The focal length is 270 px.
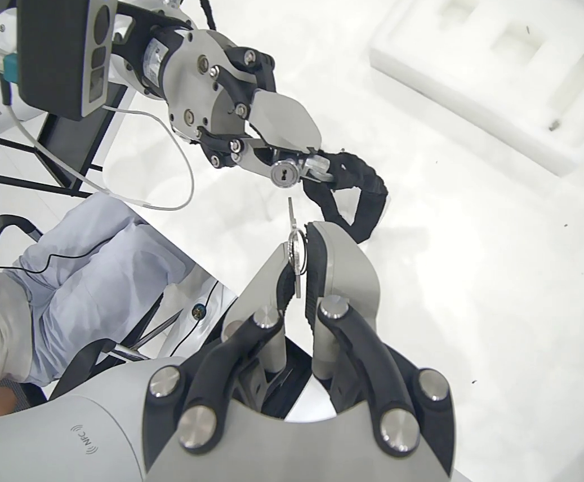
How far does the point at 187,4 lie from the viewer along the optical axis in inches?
20.96

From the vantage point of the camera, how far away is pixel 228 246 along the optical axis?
47.6cm

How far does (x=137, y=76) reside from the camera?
0.707 ft

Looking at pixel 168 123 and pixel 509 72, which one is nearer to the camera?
pixel 509 72

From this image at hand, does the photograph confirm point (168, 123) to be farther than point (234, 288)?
Yes

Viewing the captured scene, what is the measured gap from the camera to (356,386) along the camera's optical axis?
71 millimetres

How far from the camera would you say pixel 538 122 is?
29.1 cm

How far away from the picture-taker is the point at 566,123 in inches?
10.97

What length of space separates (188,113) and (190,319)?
713mm

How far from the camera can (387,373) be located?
6.7 cm

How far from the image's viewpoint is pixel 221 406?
0.205 feet

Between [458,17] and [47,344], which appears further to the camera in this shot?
[47,344]

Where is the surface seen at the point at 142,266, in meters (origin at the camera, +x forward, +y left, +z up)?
(0.686, 0.376, -0.063)

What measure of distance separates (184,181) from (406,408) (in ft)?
1.744

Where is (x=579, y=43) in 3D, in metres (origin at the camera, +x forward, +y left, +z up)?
(0.271, -0.353, 0.244)

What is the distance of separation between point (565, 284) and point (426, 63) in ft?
1.111

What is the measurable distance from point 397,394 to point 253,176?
1.434 feet

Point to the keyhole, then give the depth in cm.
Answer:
(284, 172), 17.5 cm
